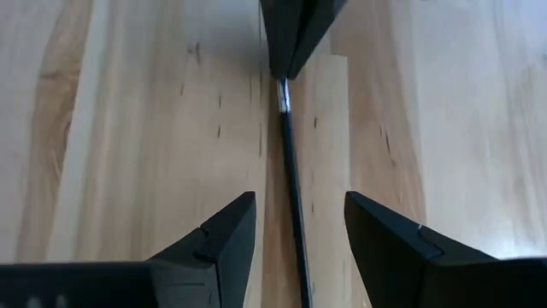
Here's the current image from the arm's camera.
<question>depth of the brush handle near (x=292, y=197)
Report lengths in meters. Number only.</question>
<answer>0.133</answer>
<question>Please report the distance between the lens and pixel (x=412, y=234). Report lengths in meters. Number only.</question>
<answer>0.071</answer>
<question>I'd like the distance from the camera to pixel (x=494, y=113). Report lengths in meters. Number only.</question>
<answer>0.169</answer>
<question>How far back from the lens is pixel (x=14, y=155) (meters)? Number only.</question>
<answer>0.112</answer>
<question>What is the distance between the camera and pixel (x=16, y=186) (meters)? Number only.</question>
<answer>0.110</answer>
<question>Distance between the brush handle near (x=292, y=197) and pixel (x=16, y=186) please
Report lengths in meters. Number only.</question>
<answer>0.115</answer>
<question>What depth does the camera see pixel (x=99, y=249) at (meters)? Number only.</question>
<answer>0.112</answer>
